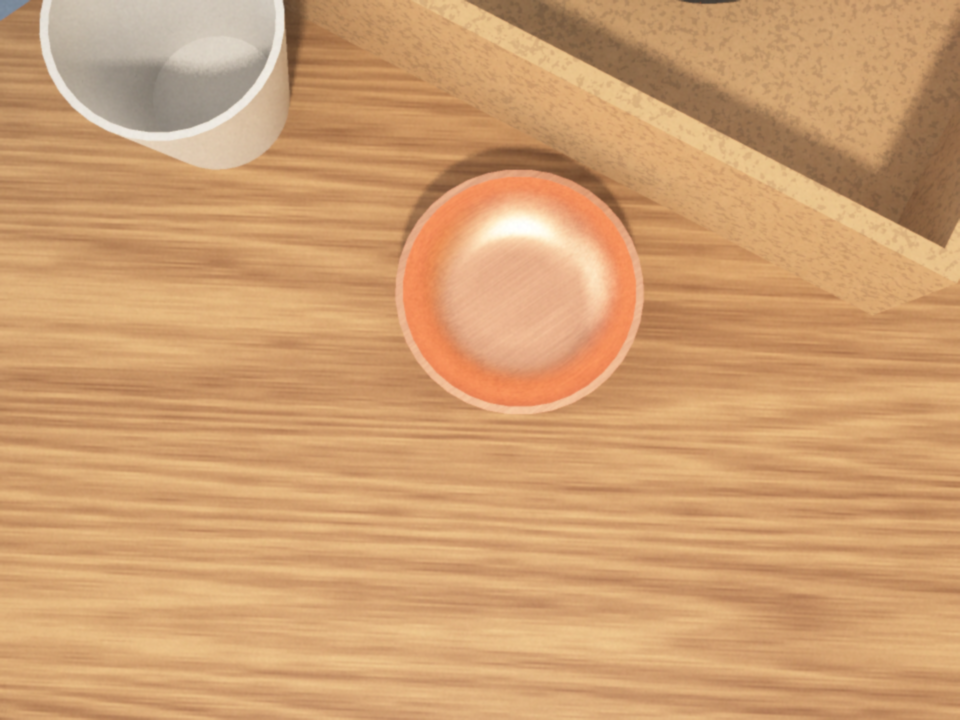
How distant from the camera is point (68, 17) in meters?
0.363

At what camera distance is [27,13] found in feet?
1.422

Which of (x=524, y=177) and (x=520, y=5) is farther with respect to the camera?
(x=520, y=5)

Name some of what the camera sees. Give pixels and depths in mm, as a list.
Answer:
- cup (174, 72): 426 mm

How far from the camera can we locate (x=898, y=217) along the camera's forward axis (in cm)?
41.9

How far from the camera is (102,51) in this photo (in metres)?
0.386

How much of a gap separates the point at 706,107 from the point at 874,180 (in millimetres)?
80

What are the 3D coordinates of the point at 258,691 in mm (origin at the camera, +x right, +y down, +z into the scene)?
(-92, 138, 402)

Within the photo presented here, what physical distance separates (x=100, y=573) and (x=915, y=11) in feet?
1.412

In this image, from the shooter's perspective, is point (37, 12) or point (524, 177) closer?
point (524, 177)

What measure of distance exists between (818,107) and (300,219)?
23.3 cm

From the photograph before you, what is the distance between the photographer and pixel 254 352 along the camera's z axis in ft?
1.367

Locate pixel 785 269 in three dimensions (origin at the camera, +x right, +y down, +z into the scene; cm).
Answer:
(13.3, -3.9, 41.9)

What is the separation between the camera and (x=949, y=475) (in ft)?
1.346

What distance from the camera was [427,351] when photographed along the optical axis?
397 millimetres

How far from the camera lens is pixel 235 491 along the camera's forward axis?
410mm

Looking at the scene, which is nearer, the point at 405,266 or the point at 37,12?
the point at 405,266
